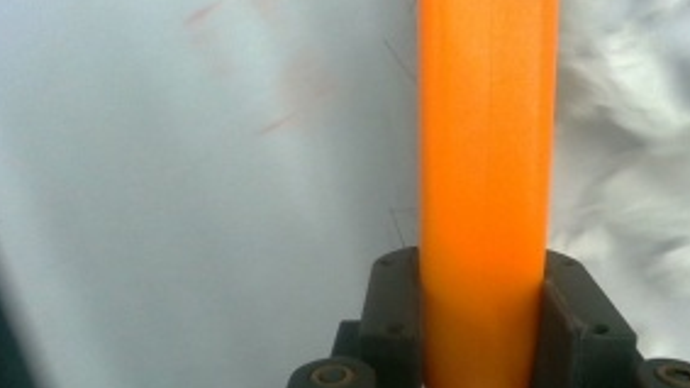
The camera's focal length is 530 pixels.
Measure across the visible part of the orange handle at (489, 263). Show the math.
Actual size ≈ 2.0 cm
Edges: (423, 263), (542, 263)
Size in pixels = 542 − 423 = 119 px
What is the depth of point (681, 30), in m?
0.166
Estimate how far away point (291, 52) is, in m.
0.164
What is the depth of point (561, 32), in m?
0.165
